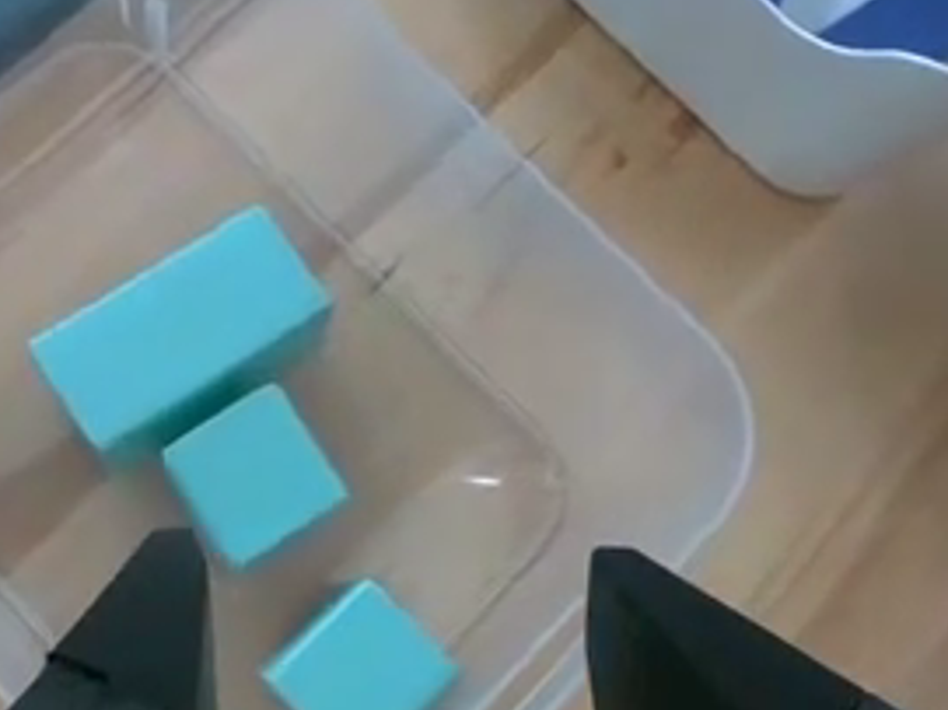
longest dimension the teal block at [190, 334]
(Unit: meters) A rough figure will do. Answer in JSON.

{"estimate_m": 0.06}

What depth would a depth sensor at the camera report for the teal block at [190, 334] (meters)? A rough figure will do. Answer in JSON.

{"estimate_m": 0.24}

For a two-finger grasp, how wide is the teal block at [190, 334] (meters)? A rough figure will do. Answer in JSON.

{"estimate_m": 0.03}

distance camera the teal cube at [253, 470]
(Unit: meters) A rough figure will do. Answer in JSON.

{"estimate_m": 0.24}

